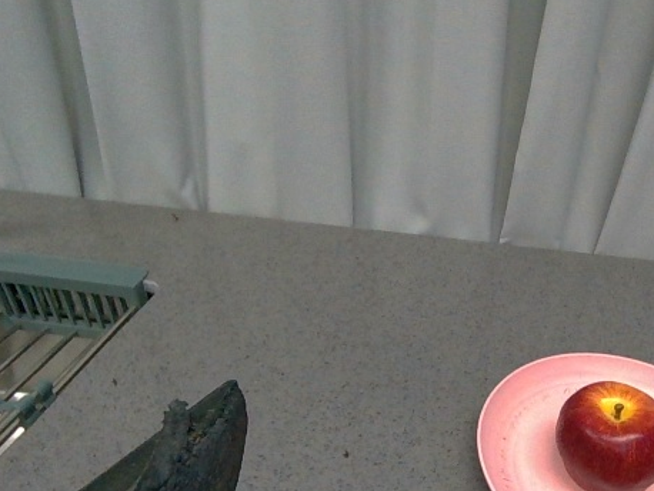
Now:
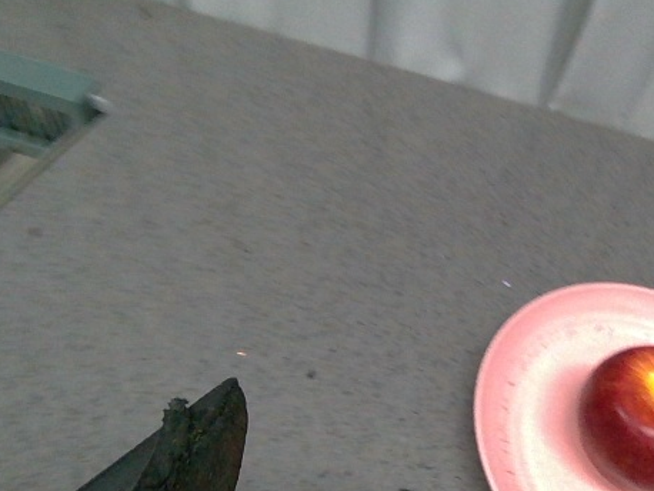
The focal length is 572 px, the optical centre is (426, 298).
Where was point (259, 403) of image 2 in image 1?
[309, 480]
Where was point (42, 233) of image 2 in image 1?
[120, 382]
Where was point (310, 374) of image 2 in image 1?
[346, 454]
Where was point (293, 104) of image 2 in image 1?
[300, 267]
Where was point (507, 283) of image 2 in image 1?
[489, 370]
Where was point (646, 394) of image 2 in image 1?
[600, 412]
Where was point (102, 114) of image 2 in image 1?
[152, 294]
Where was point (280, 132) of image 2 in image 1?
[293, 287]
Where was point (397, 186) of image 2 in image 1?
[391, 313]
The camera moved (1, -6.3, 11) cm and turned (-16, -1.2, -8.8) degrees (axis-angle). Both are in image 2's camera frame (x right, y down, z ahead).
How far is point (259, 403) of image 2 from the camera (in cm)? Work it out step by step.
Match in image 1: (309, 480)
Lens distortion: small
Corrected for the turn = (309, 480) rotated by (16, 1.2, 8.8) degrees = (313, 297)
Shift in y = 297 - 403 = -106 px
Pixels from centre = 297 - 298 = -1 px
Depth = (focal length * move down - pixels from centre * move ahead) / shift = (572 * (-6.3) - (-1) * 11) / (-106) = (-3603.6 - (-11)) / (-106) = -3592.6 / (-106) = 33.9 cm
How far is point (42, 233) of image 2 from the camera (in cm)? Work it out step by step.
Match in image 1: (120, 382)
Lens distortion: small
Corrected for the turn = (120, 382) rotated by (16, 1.2, 8.8) degrees = (136, 175)
Shift in x = 136 - 42 = 94 px
Pixels from centre = 136 - 426 = -290 px
Depth = (focal length * move right - pixels from centre * move ahead) / shift = (572 * 1 - (-290) * 11) / 94 = (572 - (-3190)) / 94 = 3762 / 94 = 40.0 cm
